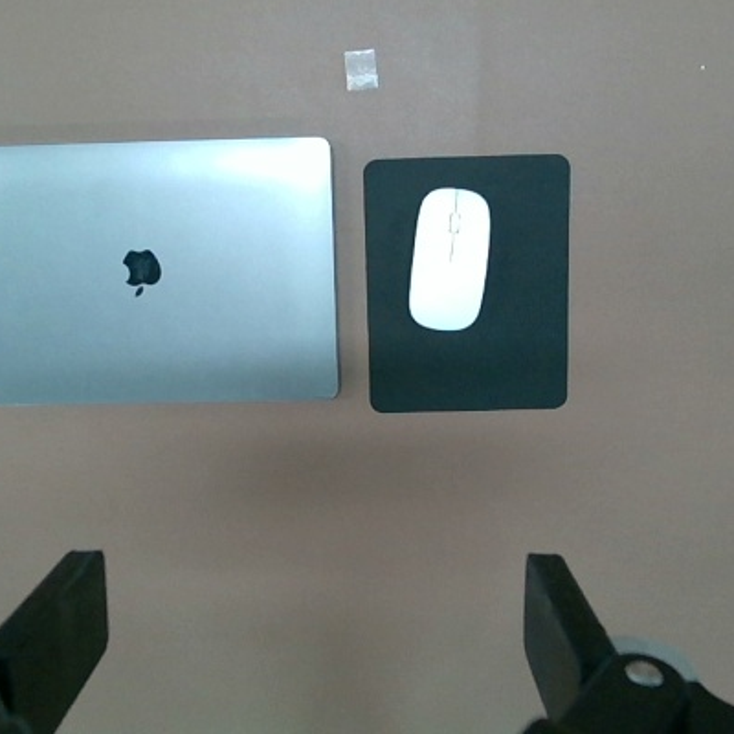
### Tool tip moves 60 centimeters along its heading. Still short of the white mouse at (452, 243) afterwards?
No

### What's the remaining forward stroke to the laptop at (162, 270)? Use cm.
40.8 centimeters

### how do i move the hand so it points straight at the laptop at (162, 270), left/right and up/down
Use cm.
Left 14.9 centimeters / up 5.1 centimeters

### Do I correct left or right to get aligned with the white mouse at (452, 243)?
Right

### What's the vertical misalignment between the gripper heading and the white mouse at (452, 243), seen in the wrist cam? Use cm.
Up 7.3 centimeters

